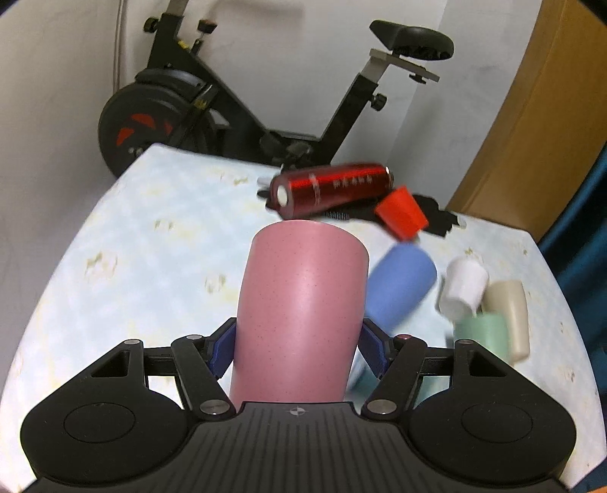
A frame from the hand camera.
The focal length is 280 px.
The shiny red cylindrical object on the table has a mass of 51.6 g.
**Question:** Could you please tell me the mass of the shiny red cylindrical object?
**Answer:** The shiny red cylindrical object has a mass of 51.6 g.

**Question:** the depth at the point at 324,238? Measure in cm. Answer in a sentence.
**Answer:** It's about 12.2 centimetres away.

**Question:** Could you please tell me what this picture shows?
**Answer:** A gripper is holding a pink cylindrical object above a table with a light patterned cloth and several colourful cup-like items on it.

**Question:** I'd like to know which is nearer the camera: the pink cup located at 300,315 or the point at 392,379. Tell me briefly.
**Answer:** the point at 392,379

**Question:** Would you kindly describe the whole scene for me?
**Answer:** A black gripper in the foreground grasps a pink cylinder over a table covered with a pale patterned cloth. Cups in colours such as blue, white, beige and green lie on the table, along with a shiny red cylindrical object and a small orange-red item. Behind the table are a black exercise bike, a pale wall, a brown wooden panel and a dark blue curtain.

**Question:** Depth of the point at 399,80 from the viewer? Measure in cm. Tell me briefly.
**Answer:** 79.4 centimetres or so.

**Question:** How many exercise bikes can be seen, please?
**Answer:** One exercise bike.

